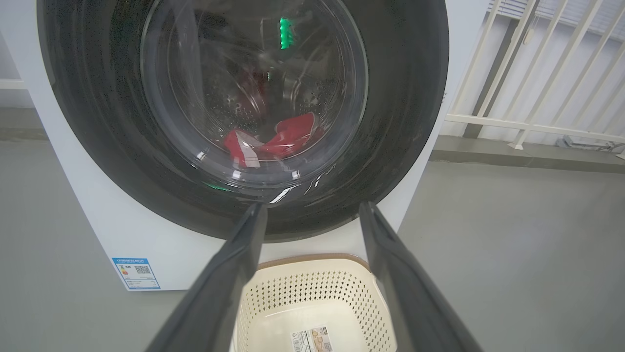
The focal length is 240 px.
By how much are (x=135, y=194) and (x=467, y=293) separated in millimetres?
776

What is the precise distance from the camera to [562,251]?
0.77 m

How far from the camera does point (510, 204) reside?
976mm

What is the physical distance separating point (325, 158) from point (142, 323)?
0.50m

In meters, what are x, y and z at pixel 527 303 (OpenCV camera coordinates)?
(0.574, 0.355, 0.601)

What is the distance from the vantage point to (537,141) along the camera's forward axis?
1.31m

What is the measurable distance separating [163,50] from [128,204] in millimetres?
253

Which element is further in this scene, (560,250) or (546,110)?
(546,110)

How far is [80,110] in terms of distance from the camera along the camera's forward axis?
270mm

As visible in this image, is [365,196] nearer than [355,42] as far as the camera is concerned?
No

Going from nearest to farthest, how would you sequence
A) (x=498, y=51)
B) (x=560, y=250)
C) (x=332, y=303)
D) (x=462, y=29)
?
(x=462, y=29), (x=332, y=303), (x=560, y=250), (x=498, y=51)

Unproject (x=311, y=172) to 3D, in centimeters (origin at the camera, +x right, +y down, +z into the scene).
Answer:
(0.1, 0.5, 41.0)

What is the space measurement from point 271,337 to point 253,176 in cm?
33.6

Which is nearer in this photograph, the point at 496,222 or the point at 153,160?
the point at 153,160

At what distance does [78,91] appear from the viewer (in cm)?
26.2

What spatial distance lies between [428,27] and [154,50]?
0.34 m

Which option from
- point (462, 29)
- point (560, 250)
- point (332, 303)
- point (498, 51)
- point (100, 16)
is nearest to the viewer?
point (100, 16)

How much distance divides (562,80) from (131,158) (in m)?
1.76

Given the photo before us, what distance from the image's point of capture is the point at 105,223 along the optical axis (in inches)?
15.76

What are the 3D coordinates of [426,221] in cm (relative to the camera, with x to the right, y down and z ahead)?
(40.8, 18.3, 84.1)

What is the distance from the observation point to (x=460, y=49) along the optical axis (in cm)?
32.7

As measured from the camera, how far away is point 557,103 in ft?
3.91

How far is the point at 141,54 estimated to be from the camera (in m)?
0.29
